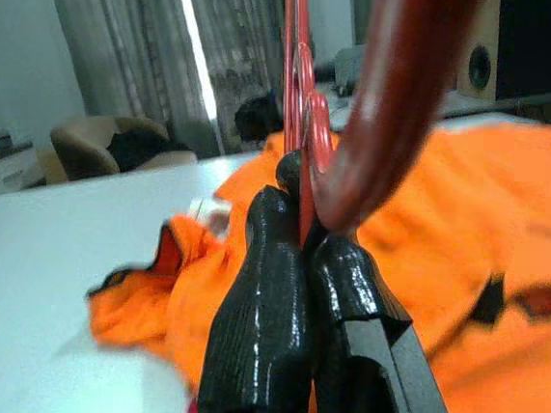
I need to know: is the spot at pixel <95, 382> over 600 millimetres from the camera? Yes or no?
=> No
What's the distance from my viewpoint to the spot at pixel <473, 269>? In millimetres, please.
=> Approx. 229 millimetres
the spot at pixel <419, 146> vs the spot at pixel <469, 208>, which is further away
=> The spot at pixel <469, 208>
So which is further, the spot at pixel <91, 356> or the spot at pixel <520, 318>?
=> The spot at pixel <91, 356>
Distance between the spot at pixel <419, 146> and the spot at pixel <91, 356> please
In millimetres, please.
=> Approx. 312 millimetres
